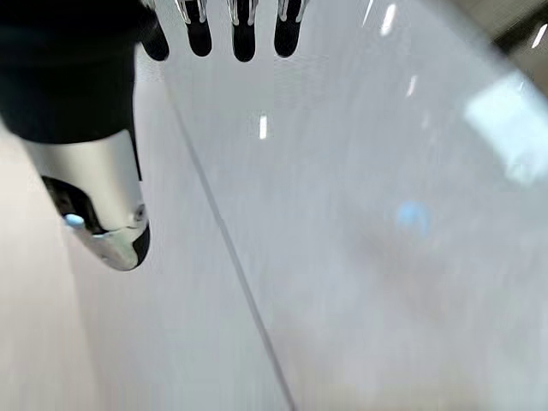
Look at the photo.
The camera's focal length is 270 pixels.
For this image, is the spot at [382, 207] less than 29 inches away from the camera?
yes
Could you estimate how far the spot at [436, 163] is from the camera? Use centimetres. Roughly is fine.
approximately 42 centimetres
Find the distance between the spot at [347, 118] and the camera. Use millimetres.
approximately 451 millimetres
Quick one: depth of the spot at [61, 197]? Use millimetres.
approximately 70 millimetres
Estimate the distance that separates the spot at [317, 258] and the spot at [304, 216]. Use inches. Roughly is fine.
approximately 3 inches
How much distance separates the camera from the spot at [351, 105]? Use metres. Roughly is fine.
approximately 0.46 metres
